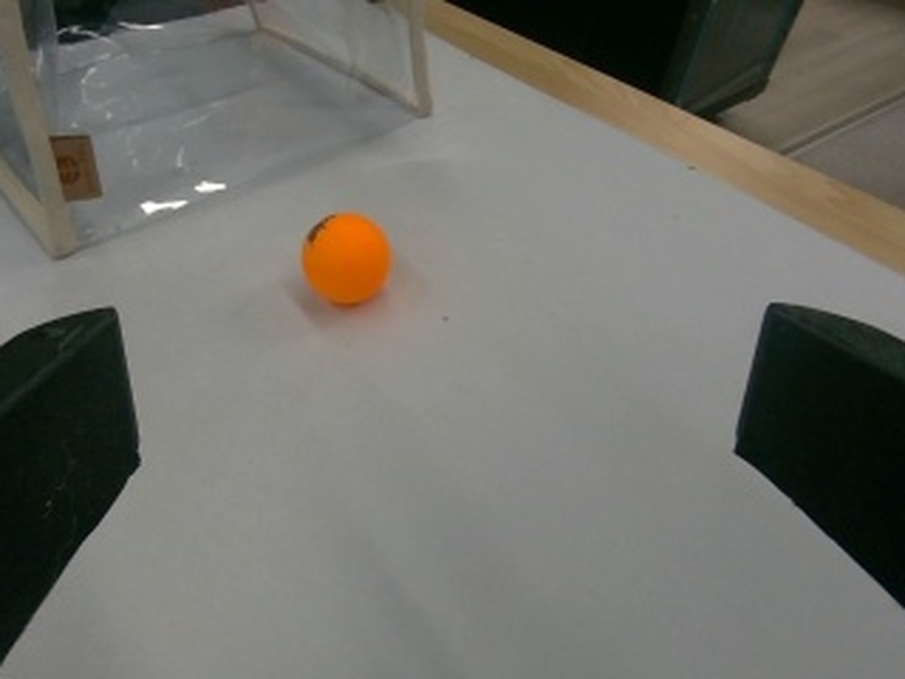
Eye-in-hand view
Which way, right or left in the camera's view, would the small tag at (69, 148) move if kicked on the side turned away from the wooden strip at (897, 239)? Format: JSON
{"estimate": "right"}
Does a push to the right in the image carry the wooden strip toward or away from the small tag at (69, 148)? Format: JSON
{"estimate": "away from"}
